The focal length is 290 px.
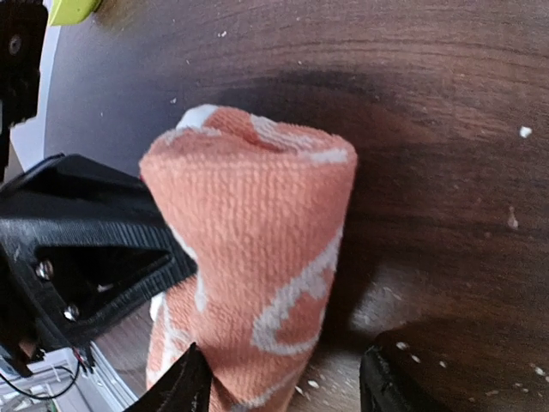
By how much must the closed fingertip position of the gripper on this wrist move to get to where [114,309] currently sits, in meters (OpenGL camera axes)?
(-0.064, 0.015, -0.001)

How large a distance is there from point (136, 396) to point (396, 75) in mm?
355

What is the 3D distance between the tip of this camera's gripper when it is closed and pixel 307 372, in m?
0.03

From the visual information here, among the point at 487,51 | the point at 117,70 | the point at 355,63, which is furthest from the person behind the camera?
the point at 117,70

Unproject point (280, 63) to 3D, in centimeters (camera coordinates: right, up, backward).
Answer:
(0.1, 5.5, -10.6)

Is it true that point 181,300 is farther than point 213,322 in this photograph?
Yes

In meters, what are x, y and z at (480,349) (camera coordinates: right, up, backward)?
(0.064, -0.046, -0.069)

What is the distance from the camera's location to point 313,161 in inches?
2.38

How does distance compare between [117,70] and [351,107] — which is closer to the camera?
[351,107]

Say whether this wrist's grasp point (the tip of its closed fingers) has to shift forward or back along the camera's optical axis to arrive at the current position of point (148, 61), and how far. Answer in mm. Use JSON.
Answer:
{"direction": "forward", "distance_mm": 73}

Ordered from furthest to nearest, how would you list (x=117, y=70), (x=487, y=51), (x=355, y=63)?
(x=117, y=70) > (x=355, y=63) > (x=487, y=51)

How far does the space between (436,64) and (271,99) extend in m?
0.06

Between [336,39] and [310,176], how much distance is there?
0.06m

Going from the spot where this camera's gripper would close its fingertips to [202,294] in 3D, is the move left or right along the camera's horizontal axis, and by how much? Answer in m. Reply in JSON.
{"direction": "left", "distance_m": 0.022}

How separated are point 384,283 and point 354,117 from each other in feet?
0.18

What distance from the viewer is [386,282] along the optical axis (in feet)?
0.29

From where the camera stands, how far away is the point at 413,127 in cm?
7.9

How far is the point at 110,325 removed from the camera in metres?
0.09

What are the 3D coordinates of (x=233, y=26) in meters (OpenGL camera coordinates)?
(-0.021, 0.084, -0.119)

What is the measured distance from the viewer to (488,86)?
0.06 meters

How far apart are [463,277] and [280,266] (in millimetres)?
56

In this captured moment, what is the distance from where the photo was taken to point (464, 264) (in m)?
0.07

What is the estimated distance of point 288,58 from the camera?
0.338 ft

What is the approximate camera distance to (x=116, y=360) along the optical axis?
261 mm

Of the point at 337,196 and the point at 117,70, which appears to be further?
the point at 117,70

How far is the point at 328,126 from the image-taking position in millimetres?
96
